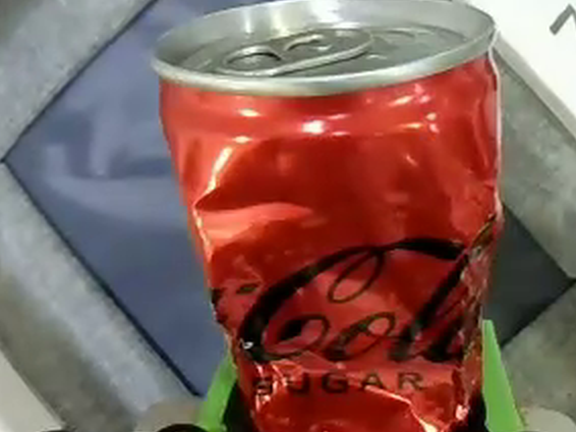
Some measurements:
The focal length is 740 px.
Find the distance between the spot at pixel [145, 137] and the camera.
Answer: 32.2 cm
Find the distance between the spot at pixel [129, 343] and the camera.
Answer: 32.4 cm
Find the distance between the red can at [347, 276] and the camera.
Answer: 9.8 cm
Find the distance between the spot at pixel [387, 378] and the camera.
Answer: 10.9 cm
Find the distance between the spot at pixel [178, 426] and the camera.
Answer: 11.4 cm
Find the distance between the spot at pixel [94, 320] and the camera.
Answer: 32.3 cm
